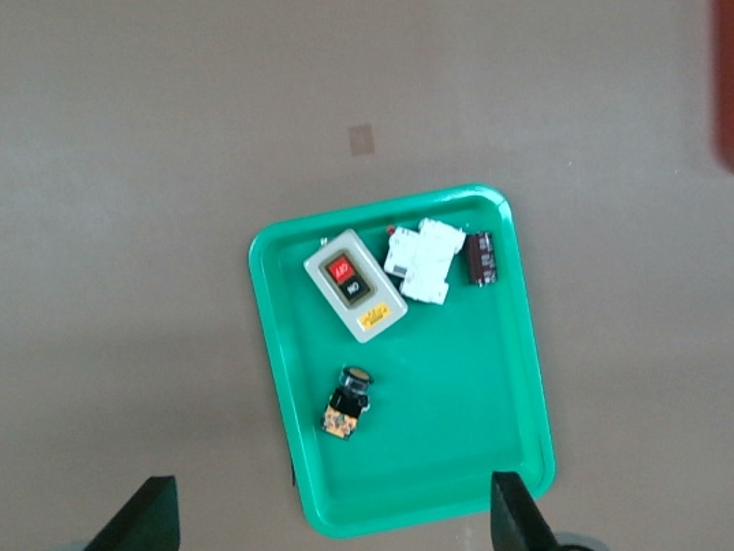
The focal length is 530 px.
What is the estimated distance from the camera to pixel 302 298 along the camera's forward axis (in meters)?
0.547

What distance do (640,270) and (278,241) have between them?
0.375 meters

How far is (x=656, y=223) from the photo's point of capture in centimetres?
54.4

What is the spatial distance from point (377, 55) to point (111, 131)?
0.280 meters

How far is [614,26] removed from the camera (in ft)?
1.734

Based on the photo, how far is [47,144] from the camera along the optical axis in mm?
539

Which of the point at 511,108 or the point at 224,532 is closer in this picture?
the point at 511,108

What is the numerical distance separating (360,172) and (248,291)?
168 mm

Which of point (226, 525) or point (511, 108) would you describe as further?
point (226, 525)

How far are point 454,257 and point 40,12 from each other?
48.1 cm

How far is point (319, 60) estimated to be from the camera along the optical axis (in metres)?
0.531

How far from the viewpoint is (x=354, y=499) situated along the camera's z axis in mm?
566

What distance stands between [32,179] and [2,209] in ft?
0.147

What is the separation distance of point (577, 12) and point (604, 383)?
380 millimetres

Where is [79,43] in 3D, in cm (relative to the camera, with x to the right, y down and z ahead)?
(-28.7, -23.2, 53.1)

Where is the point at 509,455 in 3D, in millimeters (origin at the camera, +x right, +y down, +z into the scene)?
(153, 194, 563)

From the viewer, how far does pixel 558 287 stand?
54.9cm

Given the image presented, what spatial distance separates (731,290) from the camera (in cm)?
54.9

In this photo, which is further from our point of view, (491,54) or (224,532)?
(224,532)

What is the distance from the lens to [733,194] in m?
0.542

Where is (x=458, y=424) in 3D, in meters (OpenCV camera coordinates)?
(0.097, 0.158, 0.560)
